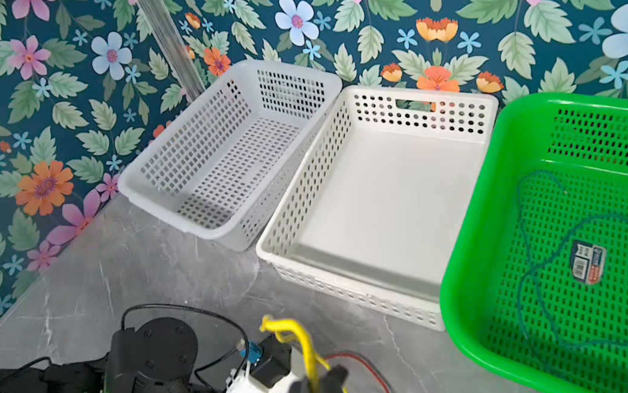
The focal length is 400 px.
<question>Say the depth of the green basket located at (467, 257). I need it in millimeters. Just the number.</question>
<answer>444</answer>
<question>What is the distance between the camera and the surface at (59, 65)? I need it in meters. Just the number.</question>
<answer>0.737</answer>
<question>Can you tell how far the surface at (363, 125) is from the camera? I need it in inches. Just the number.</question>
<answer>29.3</answer>
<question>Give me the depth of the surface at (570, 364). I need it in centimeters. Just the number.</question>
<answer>44.8</answer>
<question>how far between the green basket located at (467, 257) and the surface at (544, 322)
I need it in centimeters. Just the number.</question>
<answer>12.5</answer>
